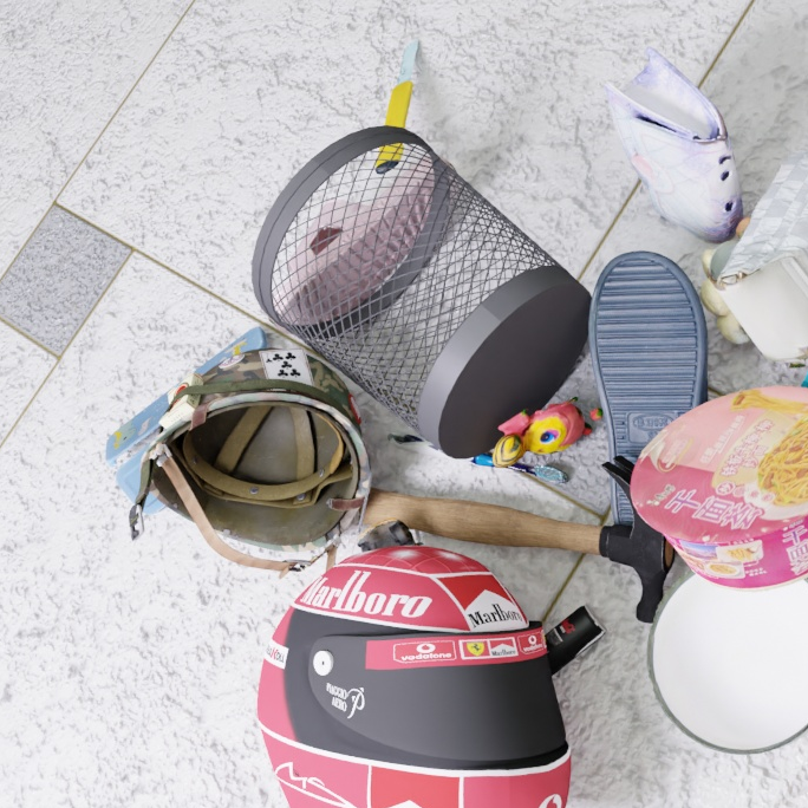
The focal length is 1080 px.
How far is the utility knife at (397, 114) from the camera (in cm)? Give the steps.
Opposite edges: (416, 41), (385, 172)
True span across the line of sight: about 14.1 cm
Span in the image = sqrt((416 - 385)^2 + (172 - 41)^2) = 135 px
Distance from the camera = focal length * true span / span in the image = 1080 * 14.1 / 135 = 112.8 cm
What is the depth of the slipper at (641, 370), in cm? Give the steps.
Opposite edges: (632, 251), (632, 461)
True span across the line of sight: about 18.4 cm
Span in the image = 461 - 251 = 210 px
Distance from the camera = focal length * true span / span in the image = 1080 * 18.4 / 210 = 94.6 cm
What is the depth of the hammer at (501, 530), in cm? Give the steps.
Opposite edges: (371, 490), (663, 592)
True span across the line of sight: about 27.3 cm
Span in the image = sqrt((663 - 371)^2 + (592 - 490)^2) = 309 px
Distance from the camera = focal length * true span / span in the image = 1080 * 27.3 / 309 = 95.4 cm
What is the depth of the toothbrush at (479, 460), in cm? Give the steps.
Opposite edges: (389, 435), (569, 479)
True span across the line of sight: about 17.3 cm
Span in the image = sqrt((569 - 389)^2 + (479 - 435)^2) = 185 px
Distance from the camera = focal length * true span / span in the image = 1080 * 17.3 / 185 = 101.0 cm
